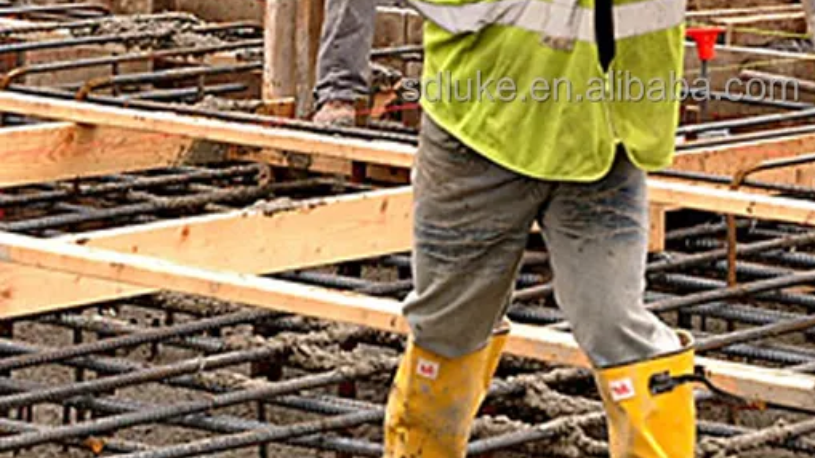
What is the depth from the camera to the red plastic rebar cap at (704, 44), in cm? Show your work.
Edges: (704, 25), (704, 63)
Physical size parallel to the image plane ≈ 13.2 cm
Apparent size = 63 − 25 = 38 px
Focal length ≈ 5040 px
Depth = focal length × physical size ÷ apparent size = 5040 × 13.2 ÷ 38 = 1750.7 cm
